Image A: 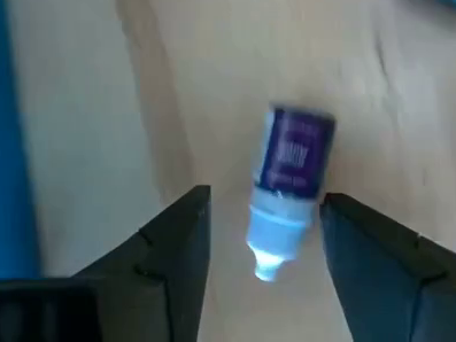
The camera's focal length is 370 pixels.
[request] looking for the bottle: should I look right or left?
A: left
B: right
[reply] B
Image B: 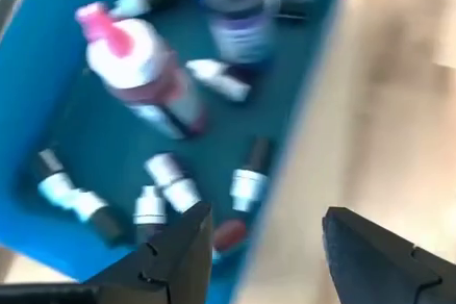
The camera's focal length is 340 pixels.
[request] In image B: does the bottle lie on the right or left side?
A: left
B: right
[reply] A
